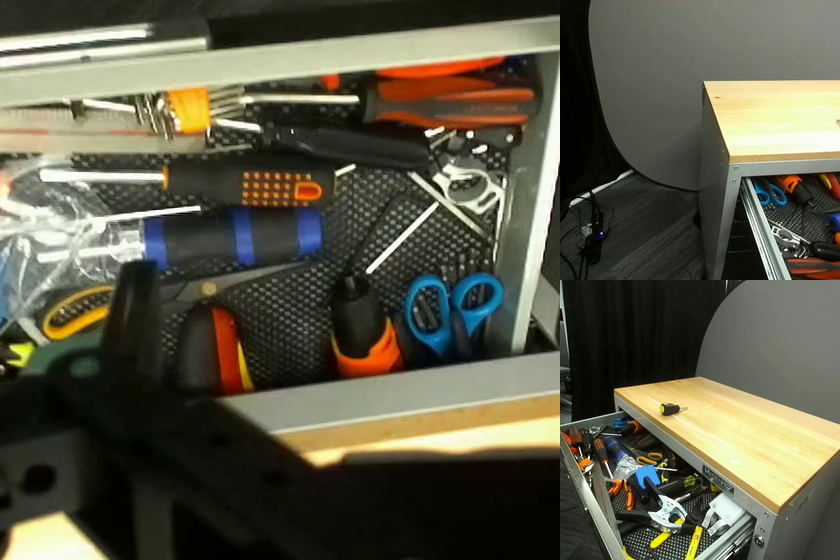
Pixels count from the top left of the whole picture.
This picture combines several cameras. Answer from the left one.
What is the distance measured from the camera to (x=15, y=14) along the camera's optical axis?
107.1cm

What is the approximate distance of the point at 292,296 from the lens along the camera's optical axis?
50.8cm

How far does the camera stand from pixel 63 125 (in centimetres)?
38.5

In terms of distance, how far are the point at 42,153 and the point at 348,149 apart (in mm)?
173

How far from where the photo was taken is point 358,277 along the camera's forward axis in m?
0.501

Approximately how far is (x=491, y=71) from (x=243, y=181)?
15.3 cm

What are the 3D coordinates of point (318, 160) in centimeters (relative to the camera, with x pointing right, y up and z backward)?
(2.3, 7.1, -43.2)

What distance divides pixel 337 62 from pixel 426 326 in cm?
25.1

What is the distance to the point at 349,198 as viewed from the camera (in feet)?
1.541

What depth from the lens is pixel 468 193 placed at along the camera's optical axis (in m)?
0.477

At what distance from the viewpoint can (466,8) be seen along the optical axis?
0.364 meters

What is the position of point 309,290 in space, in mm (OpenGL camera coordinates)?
(20, -8, -507)

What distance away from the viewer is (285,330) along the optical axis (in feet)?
1.715

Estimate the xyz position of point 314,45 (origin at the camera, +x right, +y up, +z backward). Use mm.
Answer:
(16, 109, -336)

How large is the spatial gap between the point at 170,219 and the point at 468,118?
0.181m

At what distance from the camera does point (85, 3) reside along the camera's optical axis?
107.7 centimetres

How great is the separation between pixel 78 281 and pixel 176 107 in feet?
0.431
